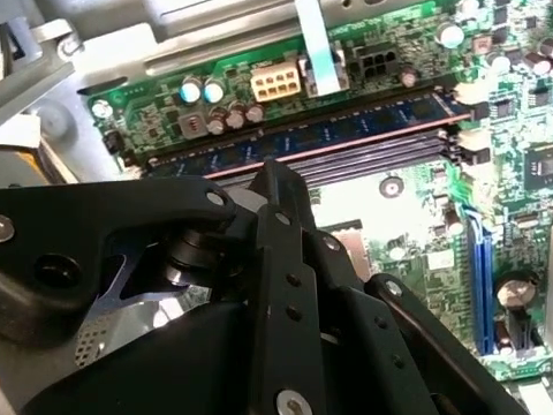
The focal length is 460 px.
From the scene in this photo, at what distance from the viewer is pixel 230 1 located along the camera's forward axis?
18.9cm

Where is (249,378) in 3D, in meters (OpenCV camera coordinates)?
(-0.004, 0.024, 0.065)

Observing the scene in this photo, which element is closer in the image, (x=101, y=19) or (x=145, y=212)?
(x=145, y=212)

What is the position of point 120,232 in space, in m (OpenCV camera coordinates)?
(-0.030, 0.005, 0.085)

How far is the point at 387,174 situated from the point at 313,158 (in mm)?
38

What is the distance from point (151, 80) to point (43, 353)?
0.493ft

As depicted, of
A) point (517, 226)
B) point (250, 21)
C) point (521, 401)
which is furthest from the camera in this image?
point (521, 401)

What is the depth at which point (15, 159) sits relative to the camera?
0.742ft

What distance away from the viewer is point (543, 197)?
22.4 centimetres

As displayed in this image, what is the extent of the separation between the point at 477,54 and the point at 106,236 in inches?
6.65

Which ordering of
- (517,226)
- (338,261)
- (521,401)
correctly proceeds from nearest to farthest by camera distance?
(338,261)
(517,226)
(521,401)

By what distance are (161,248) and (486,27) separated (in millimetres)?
156

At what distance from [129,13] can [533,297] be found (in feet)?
0.833

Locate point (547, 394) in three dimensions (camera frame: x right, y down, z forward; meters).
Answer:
(0.170, 0.117, 0.290)

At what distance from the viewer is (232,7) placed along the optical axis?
0.190 metres

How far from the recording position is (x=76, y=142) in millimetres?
221

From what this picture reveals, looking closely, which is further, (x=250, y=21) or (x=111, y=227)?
(x=250, y=21)

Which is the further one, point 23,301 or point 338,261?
point 338,261

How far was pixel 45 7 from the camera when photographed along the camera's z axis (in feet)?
0.626

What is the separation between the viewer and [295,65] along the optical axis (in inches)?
7.24

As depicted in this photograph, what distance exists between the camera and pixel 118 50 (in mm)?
192

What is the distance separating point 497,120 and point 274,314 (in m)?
0.167

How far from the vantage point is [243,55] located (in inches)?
7.38
